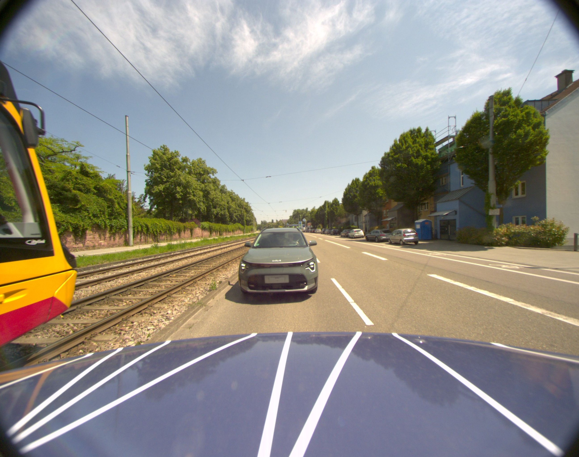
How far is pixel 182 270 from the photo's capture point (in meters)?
8.44

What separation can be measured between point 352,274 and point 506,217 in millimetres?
18979

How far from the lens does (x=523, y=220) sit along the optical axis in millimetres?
15917

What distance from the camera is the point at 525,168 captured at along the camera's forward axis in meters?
14.0

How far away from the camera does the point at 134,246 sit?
19188mm

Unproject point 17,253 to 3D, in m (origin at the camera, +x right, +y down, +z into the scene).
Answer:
(-2.94, 0.24, 2.19)

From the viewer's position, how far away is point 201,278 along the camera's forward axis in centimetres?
683

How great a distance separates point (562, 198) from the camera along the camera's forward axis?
14.3 metres

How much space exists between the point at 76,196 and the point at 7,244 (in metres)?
16.5

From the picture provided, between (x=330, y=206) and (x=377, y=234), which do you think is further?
(x=330, y=206)

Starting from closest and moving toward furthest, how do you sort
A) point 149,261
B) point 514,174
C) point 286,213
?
1. point 149,261
2. point 514,174
3. point 286,213

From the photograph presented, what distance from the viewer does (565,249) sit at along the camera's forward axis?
14.4m

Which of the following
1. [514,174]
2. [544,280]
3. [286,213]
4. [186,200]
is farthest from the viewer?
[286,213]

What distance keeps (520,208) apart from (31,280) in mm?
25120

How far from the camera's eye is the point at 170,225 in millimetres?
24925

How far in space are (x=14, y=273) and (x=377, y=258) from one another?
438 inches

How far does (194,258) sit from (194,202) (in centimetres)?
2499

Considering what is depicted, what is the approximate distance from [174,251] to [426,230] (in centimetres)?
2366

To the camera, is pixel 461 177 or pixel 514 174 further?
pixel 461 177

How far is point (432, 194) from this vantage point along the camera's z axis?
23479 mm

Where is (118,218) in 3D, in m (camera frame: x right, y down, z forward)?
(-14.97, -1.04, 17.65)

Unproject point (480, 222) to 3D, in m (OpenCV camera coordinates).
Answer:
(17.39, -0.77, 18.66)

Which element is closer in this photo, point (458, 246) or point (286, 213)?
point (458, 246)
